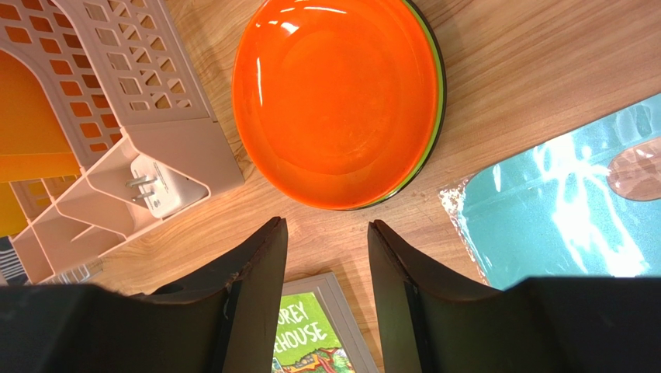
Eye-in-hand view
To tow the white adapter further from the centre of the photo, which side of it should the rope be tied to, right or left?
[A] right [B] left
[B] left
Would cropping away the left half of this picture keep the white adapter in view?
[A] yes [B] no
[B] no
